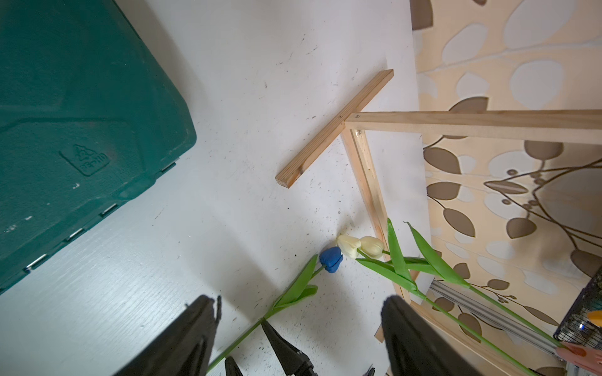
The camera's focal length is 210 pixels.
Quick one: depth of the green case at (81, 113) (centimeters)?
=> 12.3 cm
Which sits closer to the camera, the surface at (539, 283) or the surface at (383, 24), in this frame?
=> the surface at (383, 24)
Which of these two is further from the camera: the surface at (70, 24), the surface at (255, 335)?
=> the surface at (255, 335)
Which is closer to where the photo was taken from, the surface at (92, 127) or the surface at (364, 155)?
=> the surface at (92, 127)
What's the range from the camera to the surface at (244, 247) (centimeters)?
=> 27.4 cm
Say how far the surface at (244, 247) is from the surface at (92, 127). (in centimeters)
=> 18.9 cm
